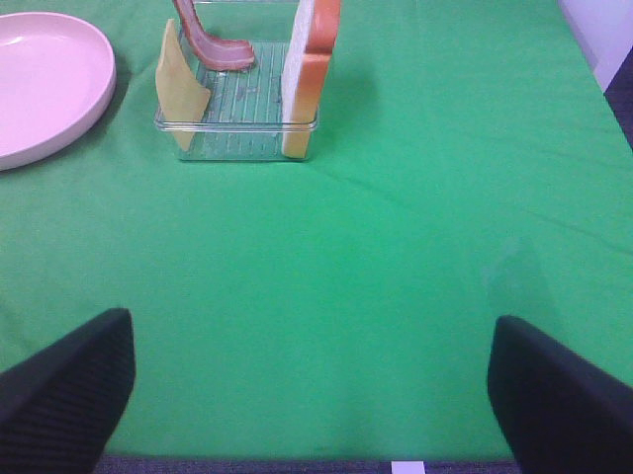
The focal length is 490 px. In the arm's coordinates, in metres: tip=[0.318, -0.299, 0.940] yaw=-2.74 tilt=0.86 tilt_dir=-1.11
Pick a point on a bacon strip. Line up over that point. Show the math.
Bacon strip: at (221, 54)
Spot straight below the gripper: (328, 432)
Error right in the picture ≈ -0.105 m
Error up in the picture ≈ 0.357 m
Picture right, in the arm's axes = (cos(yaw), sin(yaw)) = (cos(-2.74), sin(-2.74)) = (-0.920, -0.391)
Picture up, in the arm's axes = (-sin(yaw), cos(yaw)) = (0.391, -0.920)
Move = error right * picture right + error up * picture up = -0.105 * (-0.920, -0.391) + 0.357 * (0.391, -0.920) = (0.236, -0.287) m
Target = tip + move = (0.318, -0.299) + (0.236, -0.287) = (0.554, -0.586) m
Length of the move = sqrt(0.236^2 + (-0.287)^2) = 0.372 m
Lined up before the move (within 0.02 m)? 0.372 >= 0.02, so no
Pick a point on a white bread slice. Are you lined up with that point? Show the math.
White bread slice: at (317, 19)
Spot straight below the gripper: (328, 432)
Error right in the picture ≈ -0.002 m
Error up in the picture ≈ 0.253 m
Picture right, in the arm's axes = (cos(yaw), sin(yaw)) = (cos(-2.74), sin(-2.74)) = (-0.920, -0.391)
Picture up, in the arm's axes = (-sin(yaw), cos(yaw)) = (0.391, -0.920)
Move = error right * picture right + error up * picture up = -0.002 * (-0.920, -0.391) + 0.253 * (0.391, -0.920) = (0.101, -0.232) m
Target = tip + move = (0.318, -0.299) + (0.101, -0.232) = (0.419, -0.531) m
Length of the move = sqrt(0.101^2 + (-0.232)^2) = 0.253 m
Lined up (within 0.02 m)? 0.253 >= 0.02, so no
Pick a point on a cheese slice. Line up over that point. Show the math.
Cheese slice: at (183, 99)
Spot straight below the gripper: (328, 432)
Error right in the picture ≈ -0.123 m
Error up in the picture ≈ 0.268 m
Picture right, in the arm's axes = (cos(yaw), sin(yaw)) = (cos(-2.74), sin(-2.74)) = (-0.920, -0.391)
Picture up, in the arm's axes = (-sin(yaw), cos(yaw)) = (0.391, -0.920)
Move = error right * picture right + error up * picture up = -0.123 * (-0.920, -0.391) + 0.268 * (0.391, -0.920) = (0.218, -0.198) m
Target = tip + move = (0.318, -0.299) + (0.218, -0.198) = (0.536, -0.497) m
Length of the move = sqrt(0.218^2 + (-0.198)^2) = 0.294 m
Lined up before the move (within 0.02 m)? 0.294 >= 0.02, so no
